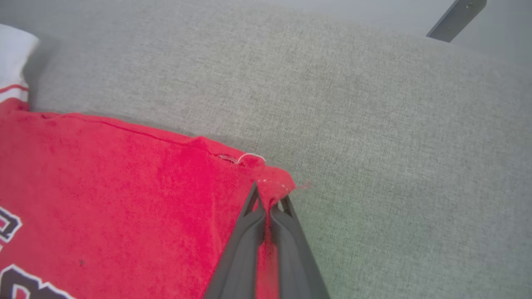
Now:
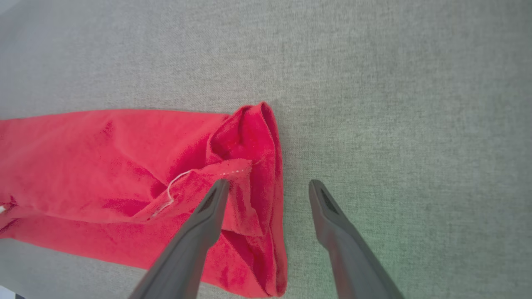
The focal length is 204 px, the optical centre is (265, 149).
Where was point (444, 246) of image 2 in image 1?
out of view
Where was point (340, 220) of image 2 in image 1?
on the gripper
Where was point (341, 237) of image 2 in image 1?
on the gripper
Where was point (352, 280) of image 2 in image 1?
on the gripper
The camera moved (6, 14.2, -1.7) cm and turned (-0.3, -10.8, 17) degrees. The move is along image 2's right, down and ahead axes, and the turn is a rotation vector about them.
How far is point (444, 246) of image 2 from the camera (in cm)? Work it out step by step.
Match in image 1: out of view, so can't triangulate
Depth by eye ≈ 10.7 cm
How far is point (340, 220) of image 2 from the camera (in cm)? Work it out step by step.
Match in image 1: it moves with the camera, so can't triangulate
Depth by eye ≈ 8.5 cm
